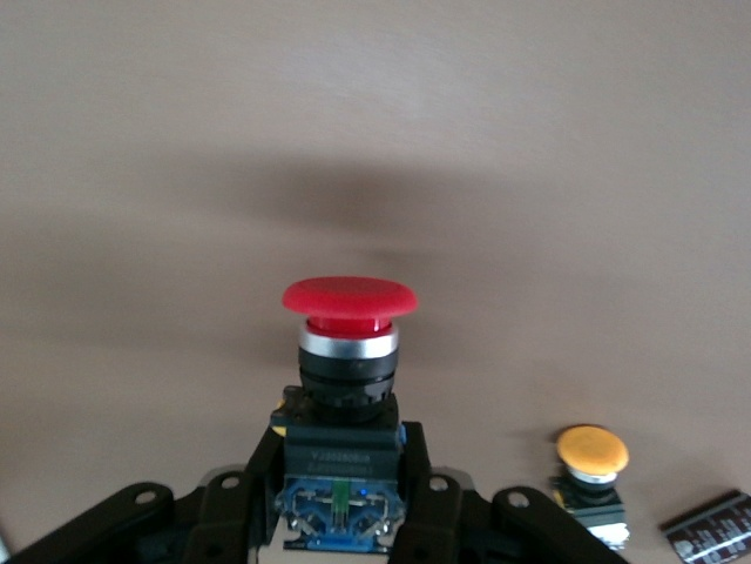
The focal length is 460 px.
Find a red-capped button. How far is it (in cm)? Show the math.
Pixel: (343, 306)
Edge pixels: (286, 307), (415, 307)
Apparent size = 415 − 286 = 129 px
Real size ≈ 3.8 cm
Depth = focal length × real size ÷ apparent size = 460 × 3.8 ÷ 129 = 13.6 cm
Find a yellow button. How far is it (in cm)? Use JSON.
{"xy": [593, 451], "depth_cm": 27.5}
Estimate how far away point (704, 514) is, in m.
0.31
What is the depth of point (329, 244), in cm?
25.6
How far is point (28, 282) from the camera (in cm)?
26.3
